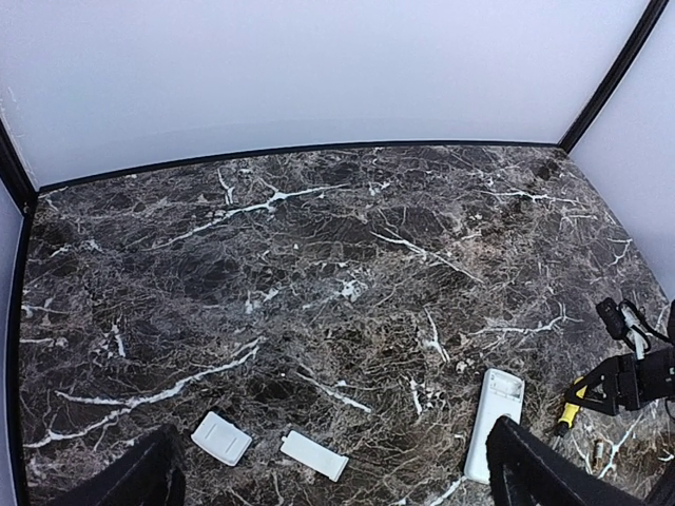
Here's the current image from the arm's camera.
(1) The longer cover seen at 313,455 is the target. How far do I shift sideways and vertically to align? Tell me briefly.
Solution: Slide 1.7 centimetres left and 21.2 centimetres down.
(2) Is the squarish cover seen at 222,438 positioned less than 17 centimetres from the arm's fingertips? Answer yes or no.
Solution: no
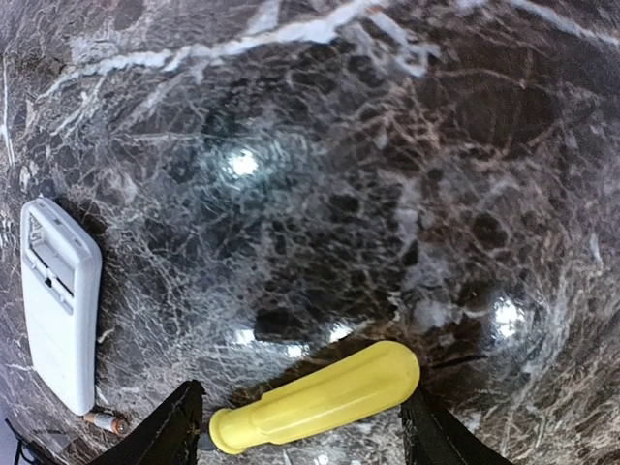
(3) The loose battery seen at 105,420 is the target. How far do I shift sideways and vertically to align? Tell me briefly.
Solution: Slide 12.2 centimetres left and 8.6 centimetres down.
